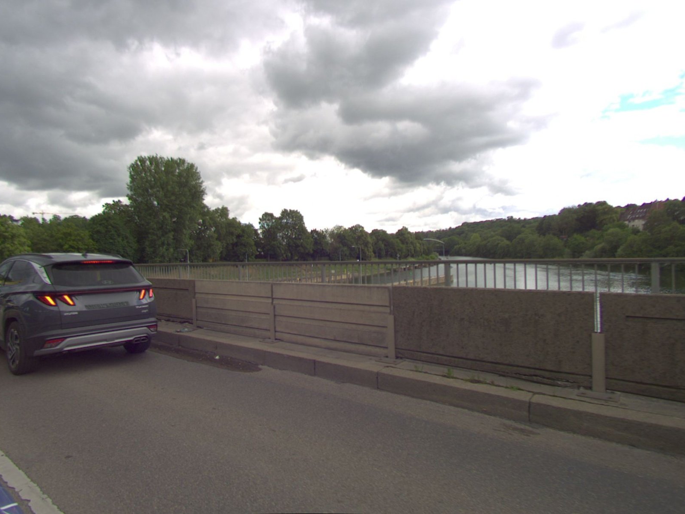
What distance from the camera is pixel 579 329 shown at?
4.06 m

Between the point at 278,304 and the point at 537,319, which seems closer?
the point at 537,319

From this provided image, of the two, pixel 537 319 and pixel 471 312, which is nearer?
pixel 537 319

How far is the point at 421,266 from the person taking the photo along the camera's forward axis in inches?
261

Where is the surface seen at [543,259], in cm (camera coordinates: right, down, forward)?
(255, 3, 565)

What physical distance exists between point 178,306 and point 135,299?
0.63 meters

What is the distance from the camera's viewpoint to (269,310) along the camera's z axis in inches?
255

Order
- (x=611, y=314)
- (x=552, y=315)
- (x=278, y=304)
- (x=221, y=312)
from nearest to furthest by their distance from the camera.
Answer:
(x=611, y=314) < (x=552, y=315) < (x=278, y=304) < (x=221, y=312)

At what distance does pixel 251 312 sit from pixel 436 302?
319 cm

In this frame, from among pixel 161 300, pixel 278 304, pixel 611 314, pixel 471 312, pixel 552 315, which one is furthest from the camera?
pixel 278 304

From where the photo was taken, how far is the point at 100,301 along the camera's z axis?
479 cm

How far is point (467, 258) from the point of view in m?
6.24

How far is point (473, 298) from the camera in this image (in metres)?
4.60

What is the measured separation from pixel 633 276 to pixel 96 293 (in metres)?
6.27

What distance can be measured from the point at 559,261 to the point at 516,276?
529 millimetres

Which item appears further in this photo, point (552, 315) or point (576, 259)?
point (576, 259)

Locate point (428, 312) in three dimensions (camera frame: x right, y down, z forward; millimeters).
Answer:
(962, 603, 4916)

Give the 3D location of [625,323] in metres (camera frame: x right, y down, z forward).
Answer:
(2.42, 0.55, 3.86)

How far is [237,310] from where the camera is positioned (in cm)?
700

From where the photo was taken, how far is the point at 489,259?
603 cm

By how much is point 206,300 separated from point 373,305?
3531mm

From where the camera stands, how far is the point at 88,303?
187 inches

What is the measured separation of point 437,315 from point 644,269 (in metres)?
2.41
